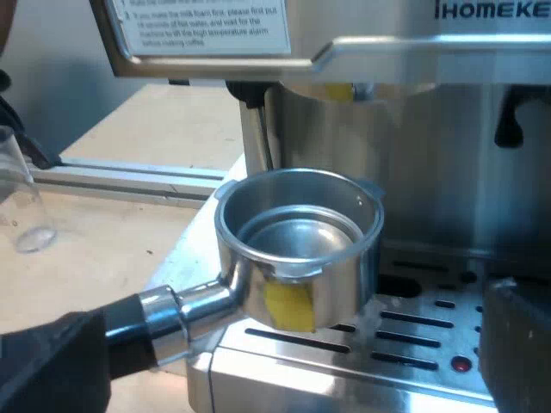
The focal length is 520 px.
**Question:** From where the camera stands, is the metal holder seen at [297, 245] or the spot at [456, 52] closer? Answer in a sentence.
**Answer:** Of the metal holder seen at [297, 245] and the spot at [456, 52], the camera is closer to the spot at [456, 52].

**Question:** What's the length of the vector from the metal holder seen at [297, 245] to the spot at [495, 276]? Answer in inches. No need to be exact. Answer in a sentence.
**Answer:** In the real scene, the metal holder seen at [297, 245] and the spot at [495, 276] are separated by 7 inches, point to point.

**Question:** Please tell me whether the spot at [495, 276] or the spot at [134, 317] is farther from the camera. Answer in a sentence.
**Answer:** Between the spot at [134, 317] and the spot at [495, 276], the one that lies farther from the camera is the spot at [495, 276].

